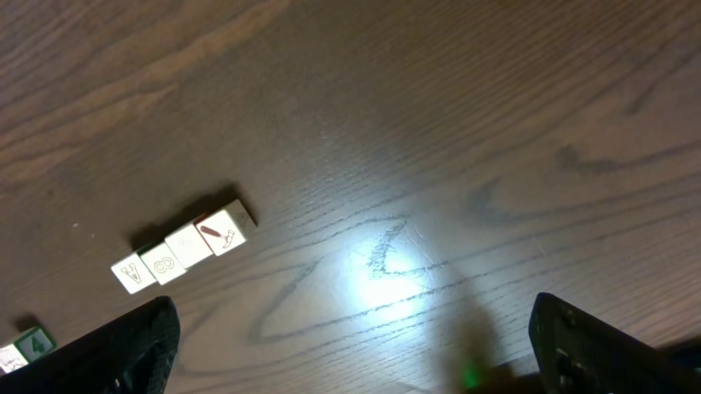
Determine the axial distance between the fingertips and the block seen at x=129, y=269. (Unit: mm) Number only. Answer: 168
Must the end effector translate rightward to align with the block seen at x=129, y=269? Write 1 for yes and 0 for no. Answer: 0
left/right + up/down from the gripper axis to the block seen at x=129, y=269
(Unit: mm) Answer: 182 left, then 107 down
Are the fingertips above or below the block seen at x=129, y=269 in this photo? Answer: below
